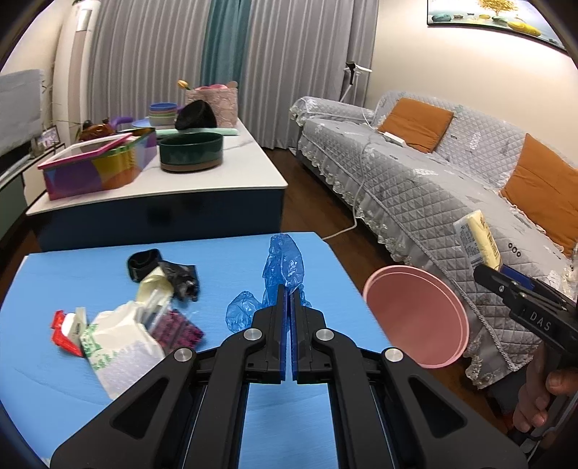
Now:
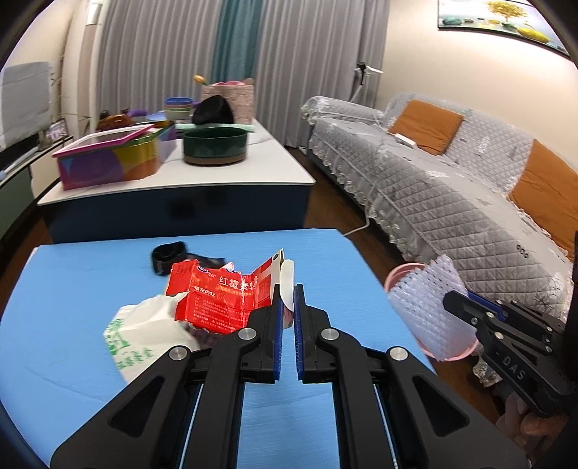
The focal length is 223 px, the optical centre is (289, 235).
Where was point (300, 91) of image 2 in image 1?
[289, 92]
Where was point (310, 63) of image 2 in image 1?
[299, 63]
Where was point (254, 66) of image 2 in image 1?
[243, 68]
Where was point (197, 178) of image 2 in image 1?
[173, 185]
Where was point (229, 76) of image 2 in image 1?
[218, 78]
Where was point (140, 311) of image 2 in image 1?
[113, 316]
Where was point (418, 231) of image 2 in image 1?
[407, 231]
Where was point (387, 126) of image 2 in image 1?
[377, 124]
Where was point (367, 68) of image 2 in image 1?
[357, 67]
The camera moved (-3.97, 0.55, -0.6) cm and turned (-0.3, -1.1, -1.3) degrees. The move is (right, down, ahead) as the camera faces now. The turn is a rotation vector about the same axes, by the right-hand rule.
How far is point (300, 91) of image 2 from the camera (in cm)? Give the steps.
In image 1: (289, 92)
Lens distortion: too large to triangulate
Estimated depth ≈ 183.2 cm
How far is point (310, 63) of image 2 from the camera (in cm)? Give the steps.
In image 1: (299, 63)
Lens distortion: too large to triangulate
Estimated depth ≈ 168.1 cm
